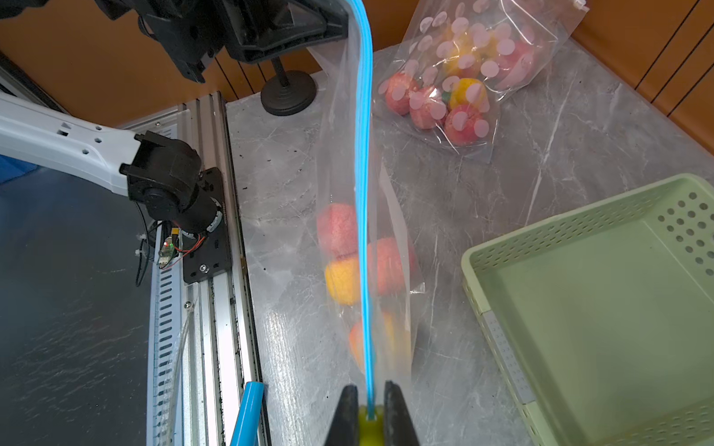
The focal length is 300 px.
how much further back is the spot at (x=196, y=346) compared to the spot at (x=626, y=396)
Estimated 10.8 centimetres.

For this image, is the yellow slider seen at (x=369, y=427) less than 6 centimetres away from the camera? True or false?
False.

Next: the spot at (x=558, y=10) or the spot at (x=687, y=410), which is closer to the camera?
The spot at (x=687, y=410), I think.

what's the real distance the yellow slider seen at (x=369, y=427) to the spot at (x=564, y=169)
Just about 50.6 centimetres.

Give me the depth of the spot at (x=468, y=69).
45.8 centimetres from the camera.

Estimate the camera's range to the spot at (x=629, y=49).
51.9 centimetres from the camera.

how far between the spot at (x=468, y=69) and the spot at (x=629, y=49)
Looks like 33.1 centimetres.

